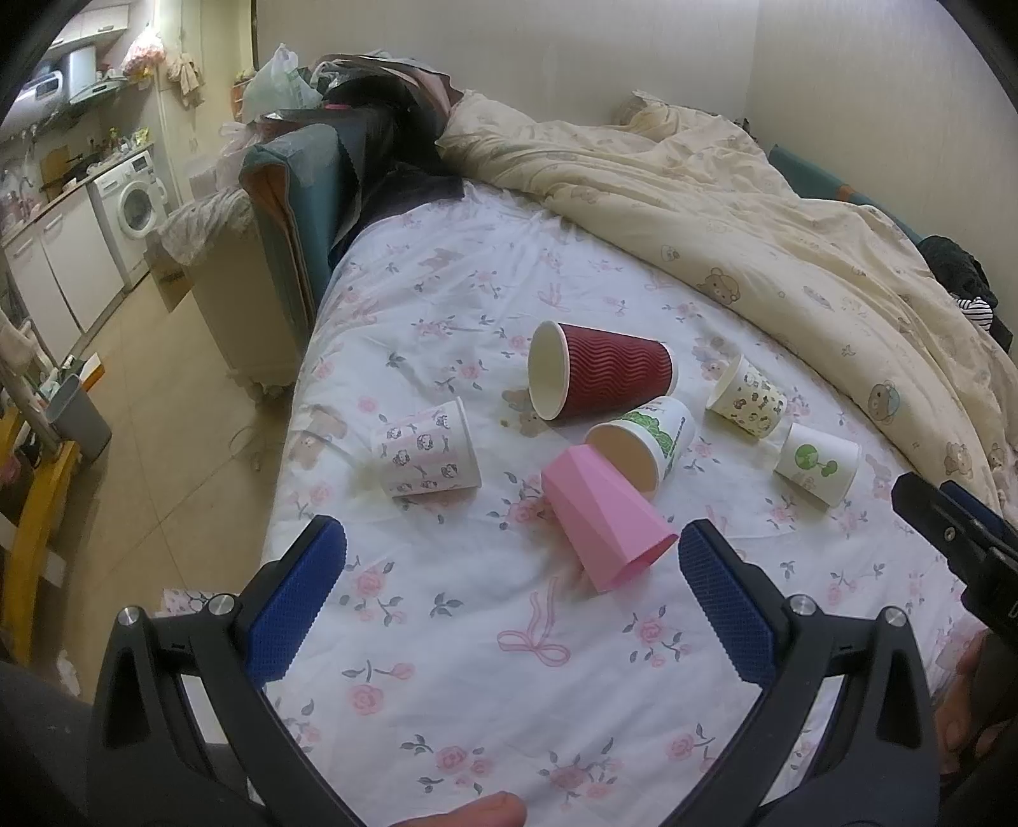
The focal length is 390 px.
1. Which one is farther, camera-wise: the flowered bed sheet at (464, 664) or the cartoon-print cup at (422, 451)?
the cartoon-print cup
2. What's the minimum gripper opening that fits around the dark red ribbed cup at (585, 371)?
0.073 metres
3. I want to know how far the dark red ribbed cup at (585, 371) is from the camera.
0.311 metres
